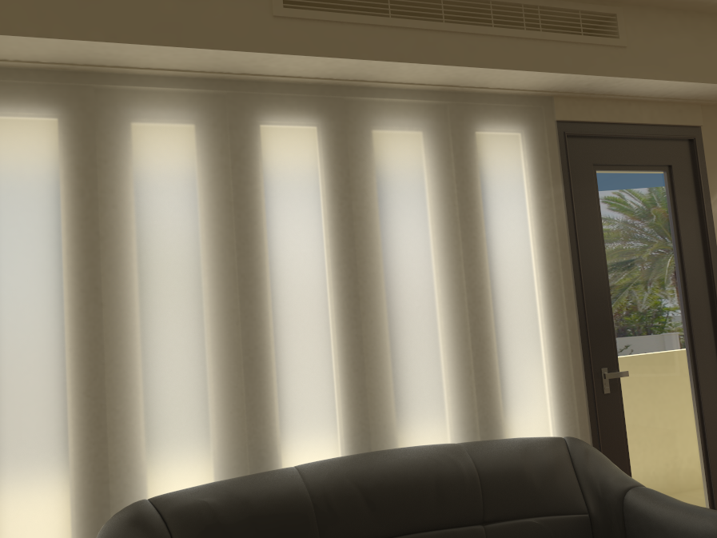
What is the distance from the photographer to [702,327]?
12.9 ft

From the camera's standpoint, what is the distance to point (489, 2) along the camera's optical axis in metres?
3.35

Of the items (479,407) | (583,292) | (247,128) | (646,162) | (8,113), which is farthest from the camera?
(646,162)

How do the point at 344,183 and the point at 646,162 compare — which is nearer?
the point at 344,183

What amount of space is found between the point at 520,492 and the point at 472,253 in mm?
1136

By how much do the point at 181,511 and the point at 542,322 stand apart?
1930 mm

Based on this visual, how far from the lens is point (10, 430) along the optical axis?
2713 mm

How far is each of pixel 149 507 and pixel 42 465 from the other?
47 cm

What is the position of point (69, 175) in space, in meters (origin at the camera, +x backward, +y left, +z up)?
(-2.89, 1.17, 0.38)

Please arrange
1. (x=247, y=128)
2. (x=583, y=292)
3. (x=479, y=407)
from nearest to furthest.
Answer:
(x=247, y=128), (x=479, y=407), (x=583, y=292)

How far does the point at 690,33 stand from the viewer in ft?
12.3

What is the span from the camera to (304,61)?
9.99 ft

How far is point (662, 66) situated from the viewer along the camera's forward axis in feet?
12.0

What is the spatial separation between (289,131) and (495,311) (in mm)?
1314

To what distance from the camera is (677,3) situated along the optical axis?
12.0ft

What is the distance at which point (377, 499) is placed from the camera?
273 centimetres

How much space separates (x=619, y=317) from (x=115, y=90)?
9.03 feet

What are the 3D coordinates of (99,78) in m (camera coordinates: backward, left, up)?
(-2.97, 1.08, 0.80)

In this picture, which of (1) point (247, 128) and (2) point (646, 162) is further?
(2) point (646, 162)

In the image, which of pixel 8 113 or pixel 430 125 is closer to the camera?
pixel 8 113

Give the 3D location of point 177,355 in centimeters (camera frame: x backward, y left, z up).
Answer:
(-295, 75, -36)

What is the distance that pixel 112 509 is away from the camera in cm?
280

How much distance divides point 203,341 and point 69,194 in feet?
2.64
